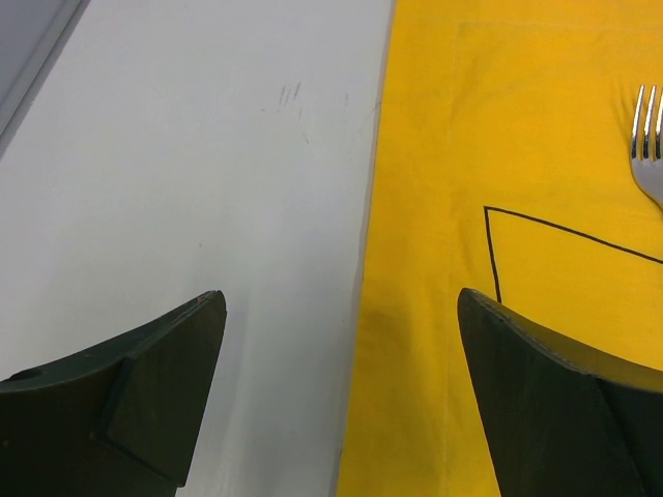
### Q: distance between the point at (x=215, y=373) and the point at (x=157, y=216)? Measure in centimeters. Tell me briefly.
About 9.3 cm, straight-line.

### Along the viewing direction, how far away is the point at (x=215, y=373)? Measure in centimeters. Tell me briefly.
I'd estimate 18.5 cm.

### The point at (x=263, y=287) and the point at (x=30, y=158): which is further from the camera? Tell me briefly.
My answer is the point at (x=30, y=158).

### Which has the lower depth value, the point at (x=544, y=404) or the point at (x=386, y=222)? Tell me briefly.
The point at (x=544, y=404), I think.

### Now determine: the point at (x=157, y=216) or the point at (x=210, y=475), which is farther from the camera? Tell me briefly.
That would be the point at (x=157, y=216).

